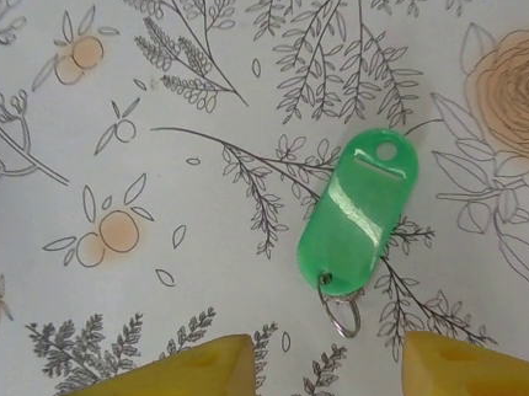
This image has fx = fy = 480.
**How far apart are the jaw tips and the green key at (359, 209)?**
About 1.9in.

